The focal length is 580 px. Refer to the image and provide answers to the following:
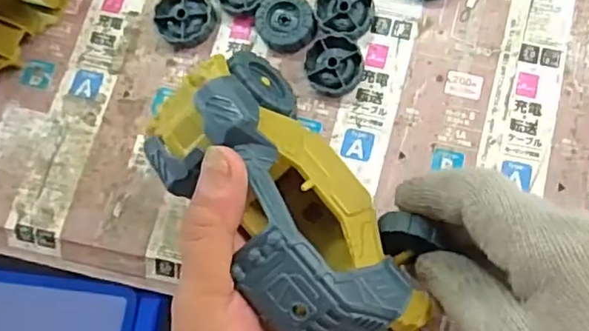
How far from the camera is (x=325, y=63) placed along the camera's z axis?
0.38 metres

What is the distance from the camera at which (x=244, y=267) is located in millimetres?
255

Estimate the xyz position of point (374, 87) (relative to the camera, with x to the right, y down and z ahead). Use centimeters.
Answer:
(5.5, -5.2, 38.0)

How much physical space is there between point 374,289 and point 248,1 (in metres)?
0.23

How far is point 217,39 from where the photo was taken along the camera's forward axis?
413 mm

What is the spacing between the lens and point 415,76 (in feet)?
1.23

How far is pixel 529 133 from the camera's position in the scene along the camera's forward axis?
0.35 metres

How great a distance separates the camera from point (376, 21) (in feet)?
1.28

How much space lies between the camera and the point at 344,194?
0.918ft

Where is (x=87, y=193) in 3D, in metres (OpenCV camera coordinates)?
(-0.128, 0.018, 0.413)

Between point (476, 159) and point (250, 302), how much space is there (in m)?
0.18

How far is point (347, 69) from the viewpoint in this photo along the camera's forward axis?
379mm

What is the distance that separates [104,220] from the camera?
0.41 meters

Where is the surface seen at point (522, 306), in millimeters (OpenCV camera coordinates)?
(97, 60, 232)

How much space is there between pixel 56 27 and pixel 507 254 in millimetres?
357

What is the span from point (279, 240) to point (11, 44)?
279mm
